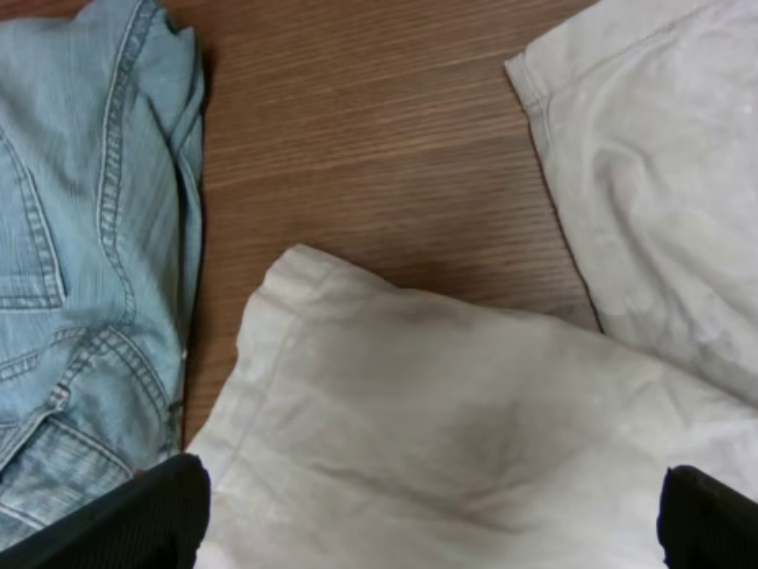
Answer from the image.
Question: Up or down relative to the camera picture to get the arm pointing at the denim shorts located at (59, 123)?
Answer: up

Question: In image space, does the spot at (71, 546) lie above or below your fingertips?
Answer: below

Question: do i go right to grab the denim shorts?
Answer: nope

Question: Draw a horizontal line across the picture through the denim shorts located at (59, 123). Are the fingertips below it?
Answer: yep

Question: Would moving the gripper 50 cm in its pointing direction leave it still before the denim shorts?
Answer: nope

